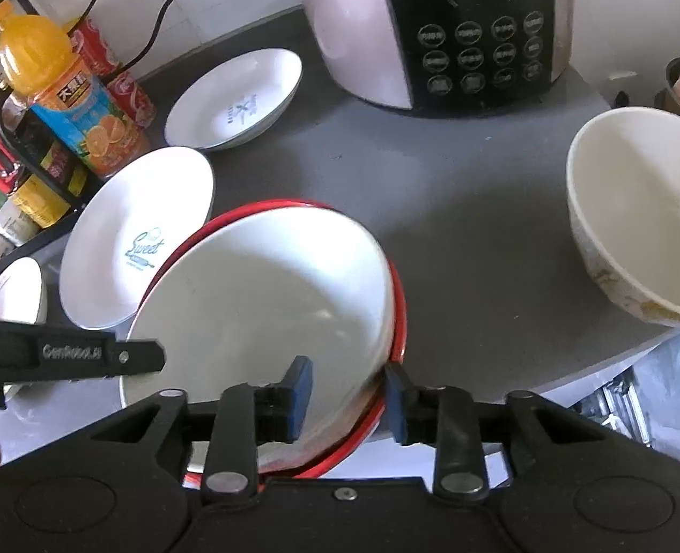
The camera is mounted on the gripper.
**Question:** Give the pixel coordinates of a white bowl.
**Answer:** (x=254, y=302)

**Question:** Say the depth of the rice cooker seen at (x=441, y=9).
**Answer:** 208 millimetres

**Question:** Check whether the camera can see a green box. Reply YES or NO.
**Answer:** NO

